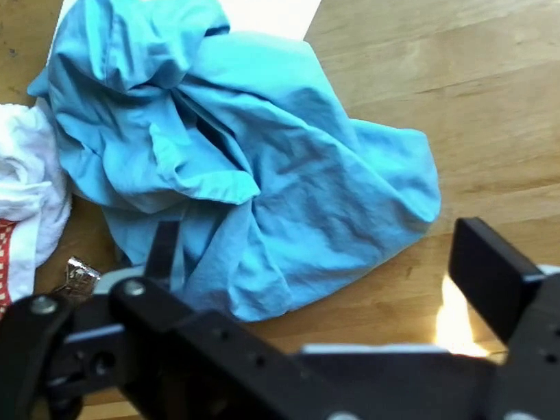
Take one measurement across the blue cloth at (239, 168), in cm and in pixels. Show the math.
Physical span: about 34.3 cm
Edges: (57, 28), (370, 270)
Apparent span = sqrt((370 - 57)^2 + (270 - 28)^2) = 396 px
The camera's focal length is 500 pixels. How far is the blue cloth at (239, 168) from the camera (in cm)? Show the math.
Depth = focal length * physical span / apparent span = 500 * 34.3 / 396 = 43.3 cm
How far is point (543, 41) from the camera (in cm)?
42.5
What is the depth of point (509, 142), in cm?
45.3
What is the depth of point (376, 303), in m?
0.52
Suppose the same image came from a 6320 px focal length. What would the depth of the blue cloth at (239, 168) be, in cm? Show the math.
Depth = focal length * physical span / apparent span = 6320 * 34.3 / 396 = 547.4 cm
